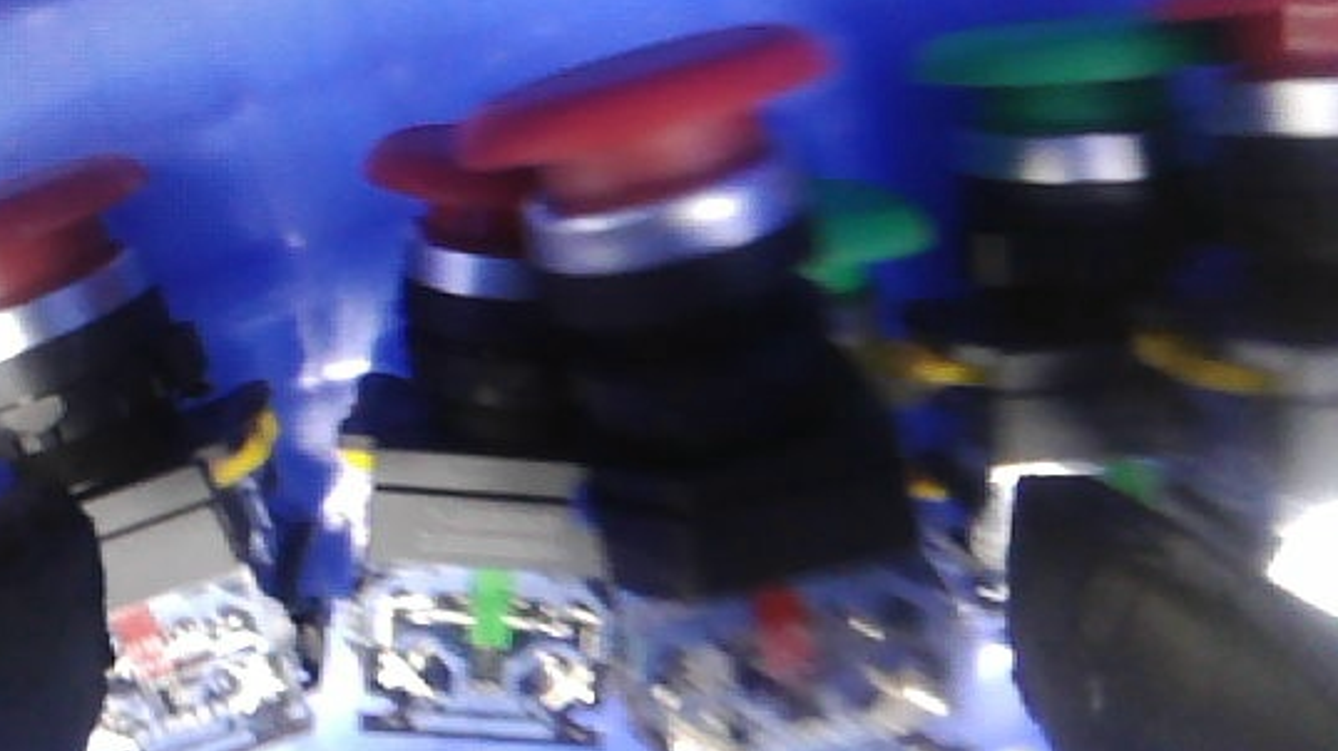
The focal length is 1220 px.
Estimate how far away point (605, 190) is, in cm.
11.9
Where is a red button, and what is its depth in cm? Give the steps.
Pixel: (642, 125)
Endpoints: (497, 168), (821, 73)
Size in the image = √((821 − 497)² + (168 − 73)²) = 338 px
Physical size ≈ 3.3 cm
Distance = focal length × physical size ÷ size in the image = 1220 × 3.3 ÷ 338 = 11.9 cm
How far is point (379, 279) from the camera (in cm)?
17.6
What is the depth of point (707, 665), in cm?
12.6
